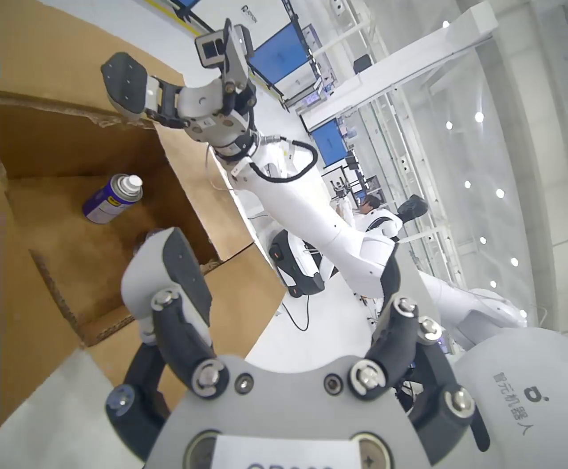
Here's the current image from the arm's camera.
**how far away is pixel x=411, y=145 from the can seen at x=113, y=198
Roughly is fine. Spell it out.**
Seven hundred twelve centimetres

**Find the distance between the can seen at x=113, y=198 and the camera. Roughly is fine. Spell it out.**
Twenty-eight centimetres

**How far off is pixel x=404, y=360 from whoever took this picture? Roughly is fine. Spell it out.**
Seven centimetres

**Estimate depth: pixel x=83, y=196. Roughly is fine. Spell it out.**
Thirty-two centimetres

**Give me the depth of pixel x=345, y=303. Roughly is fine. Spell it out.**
Three hundred seventy-one centimetres

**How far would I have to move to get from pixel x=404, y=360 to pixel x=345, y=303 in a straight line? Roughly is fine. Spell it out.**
Three hundred ninety-four centimetres

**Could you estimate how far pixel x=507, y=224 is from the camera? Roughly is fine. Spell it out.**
Five hundred twenty centimetres

